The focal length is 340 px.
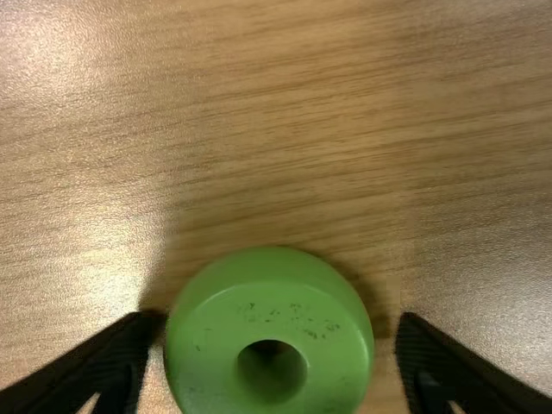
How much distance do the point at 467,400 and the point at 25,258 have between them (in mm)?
107

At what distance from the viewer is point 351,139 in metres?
0.086

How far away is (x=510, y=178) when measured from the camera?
8.9 centimetres

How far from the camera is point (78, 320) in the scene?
0.311 feet

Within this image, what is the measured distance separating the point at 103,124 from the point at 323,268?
6.6 centimetres

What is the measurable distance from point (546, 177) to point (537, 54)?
0.032 meters

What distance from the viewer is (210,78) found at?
8.2cm

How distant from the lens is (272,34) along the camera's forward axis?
8.1cm

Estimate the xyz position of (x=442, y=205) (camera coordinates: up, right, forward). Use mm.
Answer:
(1, 47, 90)

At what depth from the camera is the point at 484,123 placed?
86mm

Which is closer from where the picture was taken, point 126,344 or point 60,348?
point 126,344

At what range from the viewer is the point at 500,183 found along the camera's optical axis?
0.090 metres

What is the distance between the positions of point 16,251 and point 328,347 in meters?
0.086

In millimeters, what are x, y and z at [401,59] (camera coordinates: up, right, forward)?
(37, 33, 82)

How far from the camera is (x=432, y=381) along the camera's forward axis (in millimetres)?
64

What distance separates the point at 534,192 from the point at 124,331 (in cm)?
11.2

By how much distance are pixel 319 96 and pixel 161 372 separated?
89 mm

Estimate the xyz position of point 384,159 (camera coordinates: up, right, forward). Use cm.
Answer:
(1.3, 3.0, 8.7)

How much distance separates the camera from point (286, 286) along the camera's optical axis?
0.237ft
